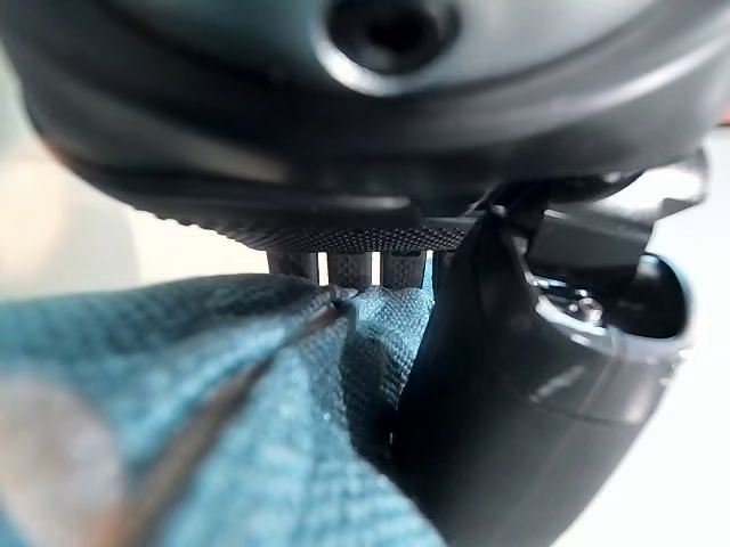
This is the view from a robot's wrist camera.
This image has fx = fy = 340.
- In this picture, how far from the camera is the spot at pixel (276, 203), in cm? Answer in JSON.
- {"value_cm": 6.4}
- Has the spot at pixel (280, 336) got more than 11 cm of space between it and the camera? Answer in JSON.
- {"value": false}
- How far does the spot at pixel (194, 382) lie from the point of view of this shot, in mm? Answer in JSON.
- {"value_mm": 59}
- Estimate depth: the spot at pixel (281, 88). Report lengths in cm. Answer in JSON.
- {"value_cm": 4.8}
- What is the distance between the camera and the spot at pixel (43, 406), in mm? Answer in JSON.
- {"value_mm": 52}
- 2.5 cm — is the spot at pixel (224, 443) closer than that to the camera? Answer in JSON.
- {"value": false}
